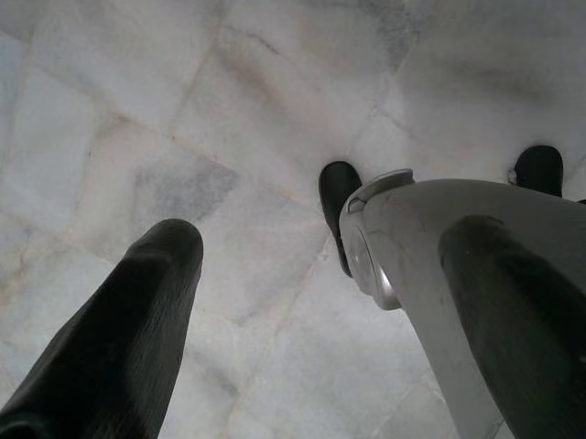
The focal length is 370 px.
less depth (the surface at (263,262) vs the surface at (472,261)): surface at (472,261)
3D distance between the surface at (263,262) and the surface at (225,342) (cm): 16.0
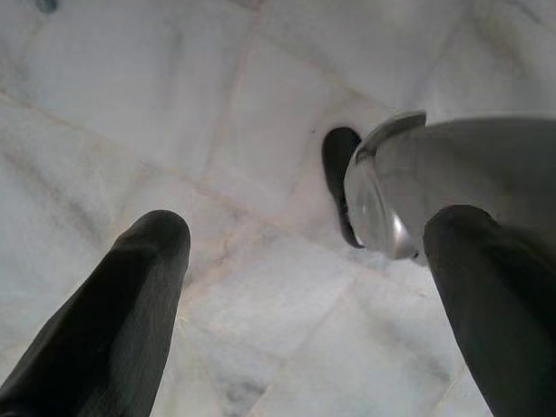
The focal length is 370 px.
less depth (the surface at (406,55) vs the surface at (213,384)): surface at (406,55)
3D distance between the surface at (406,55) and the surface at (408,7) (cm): 6.6
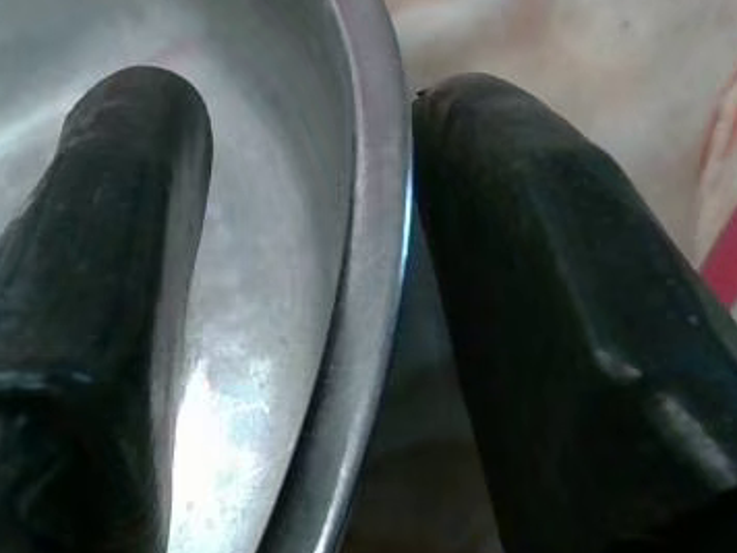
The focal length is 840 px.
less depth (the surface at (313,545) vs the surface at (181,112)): surface at (313,545)
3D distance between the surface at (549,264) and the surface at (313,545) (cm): 2.9
